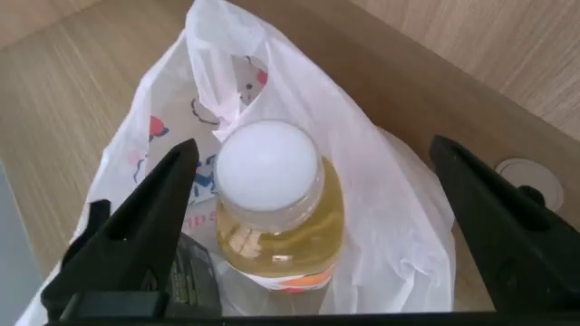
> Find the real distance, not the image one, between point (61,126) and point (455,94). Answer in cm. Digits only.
44.1
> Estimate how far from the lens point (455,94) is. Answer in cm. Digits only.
31.8
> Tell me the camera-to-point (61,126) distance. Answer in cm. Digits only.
33.4
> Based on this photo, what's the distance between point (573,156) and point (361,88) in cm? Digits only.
20.7
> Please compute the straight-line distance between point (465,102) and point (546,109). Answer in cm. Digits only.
6.7
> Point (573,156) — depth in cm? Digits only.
27.0
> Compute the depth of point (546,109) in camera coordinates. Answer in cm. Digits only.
27.8
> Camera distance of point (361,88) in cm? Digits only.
33.7
